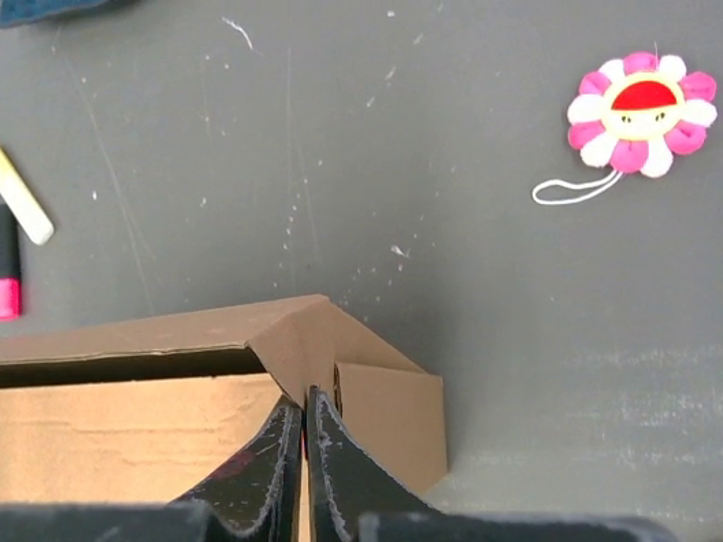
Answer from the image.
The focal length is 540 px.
If the gripper's shell got scuffed by the flower toy at (641, 111), which side, right or left in the camera's view, would the scuff least likely be on?

left

If I put my fingers on the right side of the pink marker at (6, 296), from the camera's view, are they between the pink marker at (6, 296) and the flower toy at (641, 111)?

yes

If the photo is revealed on screen with an upward wipe, which of the pink marker at (6, 296) or the flower toy at (641, 111) shows up first?

the pink marker

If you pan a magnifier downward starting at the photo's top edge, which of the pink marker at (6, 296) or the flower toy at (641, 111) does it pass over first?

the flower toy

If the paper box at (123, 412) were slid sideways to the farther side edge of the photo, which edge would it reach, right or left?

right

